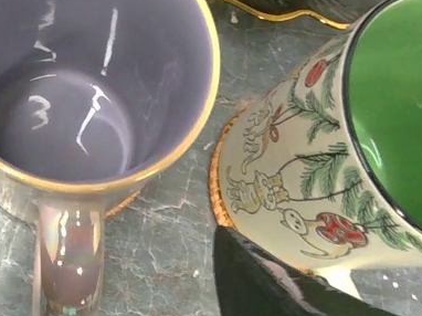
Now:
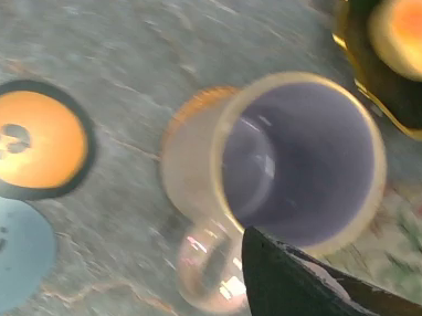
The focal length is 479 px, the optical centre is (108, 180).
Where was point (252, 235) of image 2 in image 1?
on the gripper
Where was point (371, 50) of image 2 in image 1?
out of view
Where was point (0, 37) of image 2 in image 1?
out of view
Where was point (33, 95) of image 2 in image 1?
out of view
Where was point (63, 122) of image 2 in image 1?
out of view
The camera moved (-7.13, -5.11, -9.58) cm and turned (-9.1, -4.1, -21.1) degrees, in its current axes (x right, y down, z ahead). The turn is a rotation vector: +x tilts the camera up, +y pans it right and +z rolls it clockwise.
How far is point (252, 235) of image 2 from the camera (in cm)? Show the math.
In image 1: it moves with the camera, so can't triangulate
Depth ≈ 13.8 cm
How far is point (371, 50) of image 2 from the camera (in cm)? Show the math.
In image 1: out of view, so can't triangulate
Depth ≈ 34.2 cm
